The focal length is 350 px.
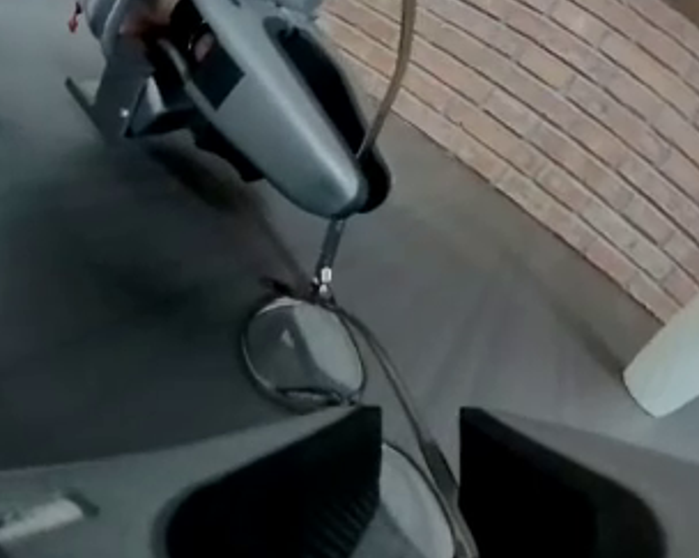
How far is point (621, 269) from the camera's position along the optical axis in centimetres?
59.8

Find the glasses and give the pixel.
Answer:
(304,354)

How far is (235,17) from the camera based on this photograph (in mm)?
107

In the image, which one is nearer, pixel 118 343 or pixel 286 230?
pixel 118 343

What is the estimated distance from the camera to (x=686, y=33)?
370 mm

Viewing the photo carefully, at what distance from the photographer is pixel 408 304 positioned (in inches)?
8.72

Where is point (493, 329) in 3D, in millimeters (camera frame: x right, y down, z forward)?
(106, 40, 245)

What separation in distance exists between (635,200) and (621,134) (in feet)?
0.465

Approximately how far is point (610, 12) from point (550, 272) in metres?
0.566

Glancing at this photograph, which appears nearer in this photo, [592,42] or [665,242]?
[592,42]

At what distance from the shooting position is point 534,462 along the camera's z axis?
2.82 inches

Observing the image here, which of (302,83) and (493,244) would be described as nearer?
(302,83)

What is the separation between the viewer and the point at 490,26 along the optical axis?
57.4 cm

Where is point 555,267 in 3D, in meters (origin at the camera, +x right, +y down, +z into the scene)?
(0.302, -0.011, 0.456)

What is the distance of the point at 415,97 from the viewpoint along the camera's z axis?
712 millimetres

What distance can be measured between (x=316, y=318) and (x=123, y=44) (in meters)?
0.164

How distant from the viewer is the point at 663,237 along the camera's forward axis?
0.531 meters

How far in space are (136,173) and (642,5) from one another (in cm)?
85.8
